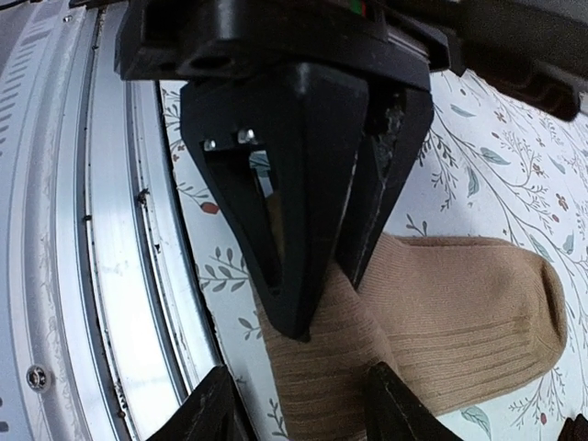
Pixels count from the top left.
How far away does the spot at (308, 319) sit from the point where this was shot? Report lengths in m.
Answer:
That's 0.089 m.
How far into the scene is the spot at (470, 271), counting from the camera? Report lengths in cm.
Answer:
About 13.9 cm from the camera.
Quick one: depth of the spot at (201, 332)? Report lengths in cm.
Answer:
The spot at (201, 332) sits about 11.2 cm away.
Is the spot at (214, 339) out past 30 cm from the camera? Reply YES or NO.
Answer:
NO.
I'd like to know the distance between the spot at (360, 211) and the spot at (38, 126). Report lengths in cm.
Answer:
18.5 cm or so.
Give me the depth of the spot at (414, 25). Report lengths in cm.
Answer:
Approximately 7.7 cm.
